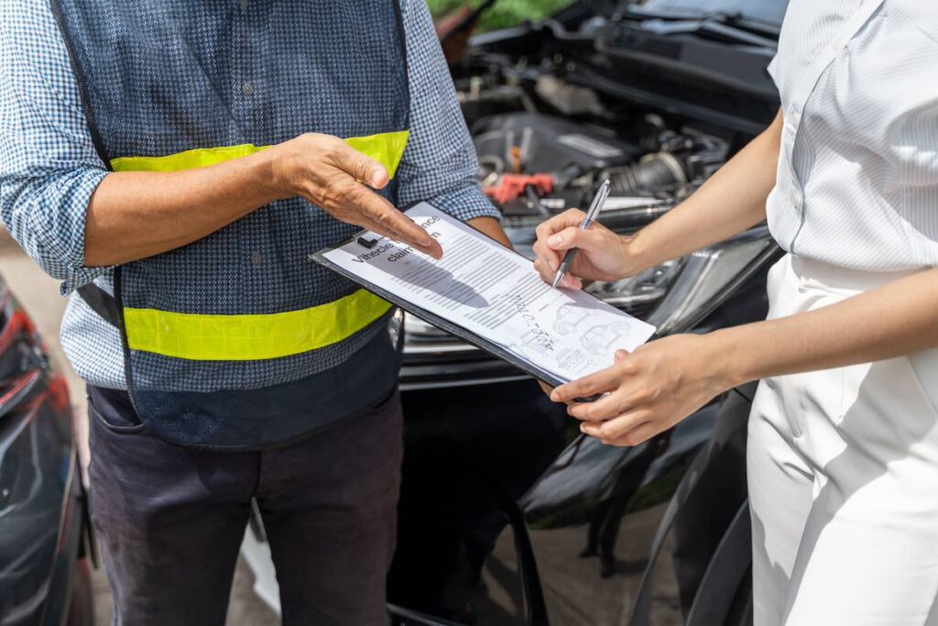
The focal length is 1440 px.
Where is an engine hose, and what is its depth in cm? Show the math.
Location: (647, 174)
Opposite edges: (610, 182), (682, 166)
Size in pixels = sqrt((682 - 610)^2 + (182 - 166)^2) = 74 px
Physical size: about 12.0 cm
Depth = focal length * physical size / size in pixels = 1440 * 12.0 / 74 = 233.5 cm
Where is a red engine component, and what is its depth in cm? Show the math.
Location: (518, 186)
Opposite edges: (484, 192), (552, 180)
Size in pixels = sqrt((552 - 484)^2 + (192 - 180)^2) = 69 px
Physical size: about 10.5 cm
Depth = focal length * physical size / size in pixels = 1440 * 10.5 / 69 = 219.1 cm
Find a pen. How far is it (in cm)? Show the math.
Location: (583, 226)
Opposite edges: (553, 286), (608, 179)
Size in pixels = sqrt((608 - 553)^2 + (286 - 179)^2) = 120 px
Physical size: about 12.5 cm
Depth = focal length * physical size / size in pixels = 1440 * 12.5 / 120 = 150.0 cm
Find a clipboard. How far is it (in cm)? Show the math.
Location: (483, 321)
Opposite edges: (337, 242), (632, 349)
Size in pixels = sqrt((632 - 337)^2 + (349 - 242)^2) = 314 px
Physical size: about 30.7 cm
Depth = focal length * physical size / size in pixels = 1440 * 30.7 / 314 = 140.8 cm
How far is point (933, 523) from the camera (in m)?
1.310
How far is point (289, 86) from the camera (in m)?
1.419
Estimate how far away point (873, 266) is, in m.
1.323
